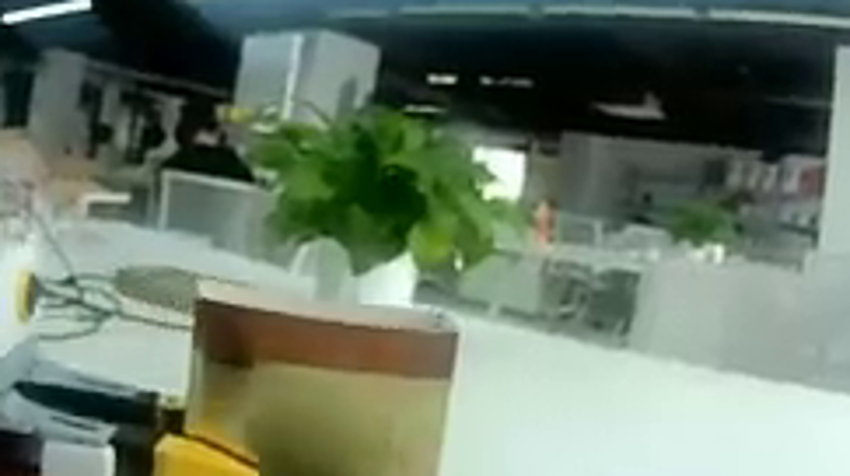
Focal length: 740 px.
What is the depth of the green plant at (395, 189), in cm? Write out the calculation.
Real span ≈ 26.9 cm
Edge pixels: (279, 193), (485, 186)
Span in pixels = sqrt((485 - 279)^2 + (193 - 186)^2) = 206 px
Depth = focal length * real span / span in pixels = 740 * 26.9 / 206 = 96.6 cm
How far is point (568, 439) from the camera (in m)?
0.667
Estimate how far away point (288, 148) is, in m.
0.947
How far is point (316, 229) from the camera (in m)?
0.932
